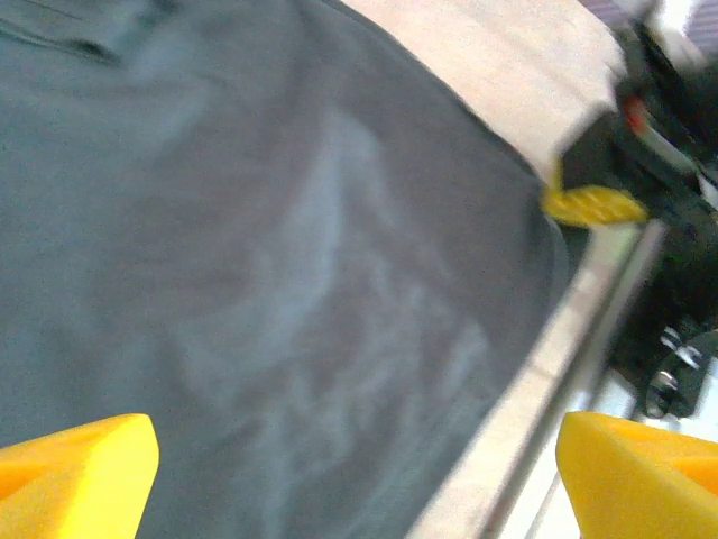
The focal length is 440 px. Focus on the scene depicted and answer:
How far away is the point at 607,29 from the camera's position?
455 mm

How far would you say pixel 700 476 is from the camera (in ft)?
0.235

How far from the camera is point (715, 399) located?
1.030ft

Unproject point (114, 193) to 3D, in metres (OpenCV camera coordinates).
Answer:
(-0.135, -0.044, 0.249)

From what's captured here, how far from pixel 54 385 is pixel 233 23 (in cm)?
26.6

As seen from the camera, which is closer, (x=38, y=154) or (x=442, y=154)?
(x=38, y=154)

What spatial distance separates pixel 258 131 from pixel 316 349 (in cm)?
14.8

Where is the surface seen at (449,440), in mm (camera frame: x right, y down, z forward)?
(55, 96, 248)

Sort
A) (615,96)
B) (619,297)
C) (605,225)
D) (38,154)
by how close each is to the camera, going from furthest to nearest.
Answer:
(619,297), (605,225), (38,154), (615,96)

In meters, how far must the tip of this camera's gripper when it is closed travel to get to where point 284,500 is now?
0.148

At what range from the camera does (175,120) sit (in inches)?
10.87

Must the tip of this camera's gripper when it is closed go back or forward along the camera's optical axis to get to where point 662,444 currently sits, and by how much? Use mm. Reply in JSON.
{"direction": "back", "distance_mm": 19}

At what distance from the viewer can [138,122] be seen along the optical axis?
26.9 cm

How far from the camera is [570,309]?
308 mm

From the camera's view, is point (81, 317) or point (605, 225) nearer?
point (81, 317)

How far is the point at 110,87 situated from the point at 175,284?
5.45 inches

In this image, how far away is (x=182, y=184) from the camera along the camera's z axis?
26.1 centimetres

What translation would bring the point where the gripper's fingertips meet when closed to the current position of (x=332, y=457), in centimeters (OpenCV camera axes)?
(-1.1, 6.2, 13.5)

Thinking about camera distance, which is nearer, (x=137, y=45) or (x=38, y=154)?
(x=38, y=154)

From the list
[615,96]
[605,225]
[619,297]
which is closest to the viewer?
[615,96]

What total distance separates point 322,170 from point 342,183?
0.016 meters

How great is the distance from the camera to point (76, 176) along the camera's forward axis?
0.808 feet

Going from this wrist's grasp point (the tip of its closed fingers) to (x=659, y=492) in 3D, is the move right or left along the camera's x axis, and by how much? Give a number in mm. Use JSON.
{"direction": "right", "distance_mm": 45}

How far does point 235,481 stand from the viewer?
212mm

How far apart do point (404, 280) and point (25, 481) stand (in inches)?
8.90

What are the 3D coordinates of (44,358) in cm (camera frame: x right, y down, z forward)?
(-14.8, 4.2, 20.9)

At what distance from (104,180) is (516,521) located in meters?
0.299
